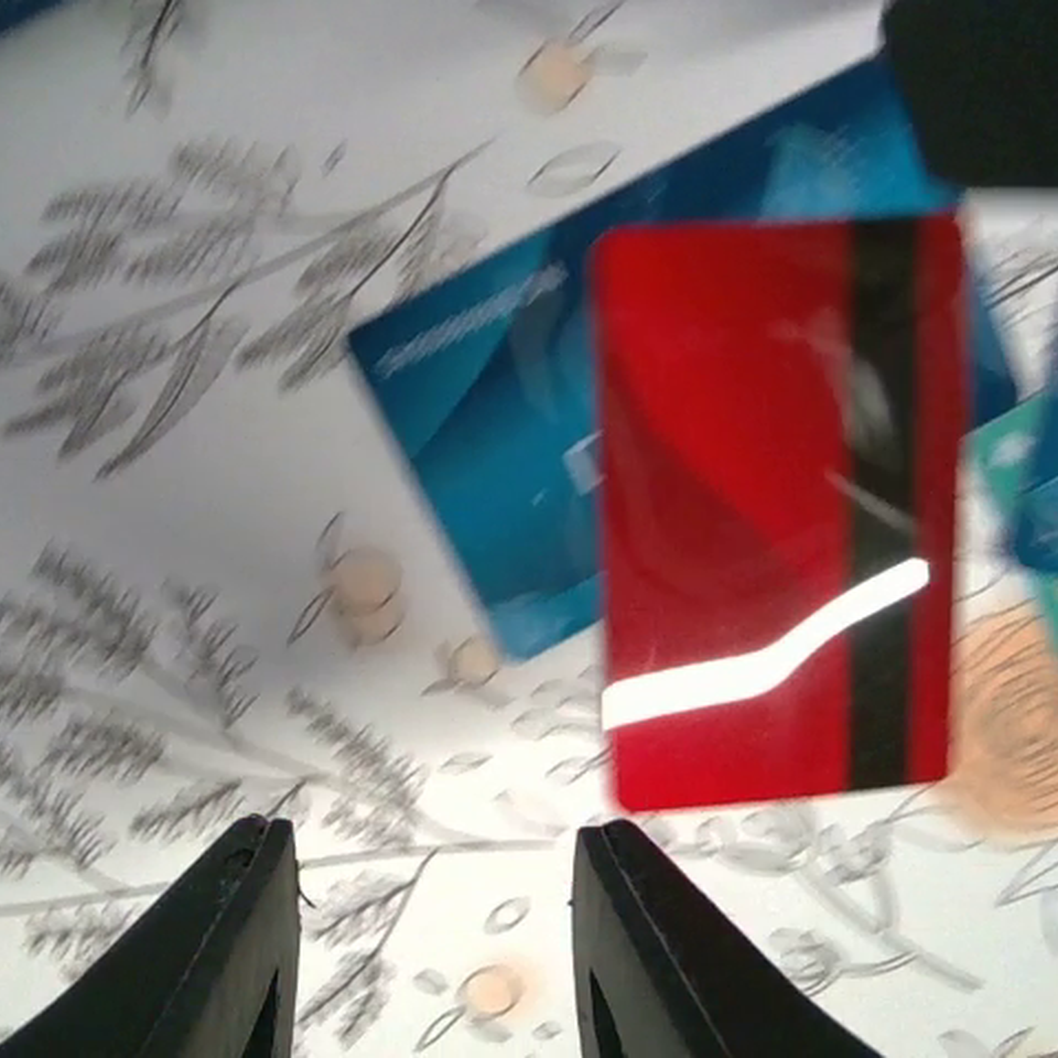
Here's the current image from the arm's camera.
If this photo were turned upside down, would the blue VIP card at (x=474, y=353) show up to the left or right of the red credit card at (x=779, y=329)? right
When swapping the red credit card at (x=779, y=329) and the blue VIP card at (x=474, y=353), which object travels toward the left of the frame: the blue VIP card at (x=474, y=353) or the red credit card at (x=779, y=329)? the red credit card
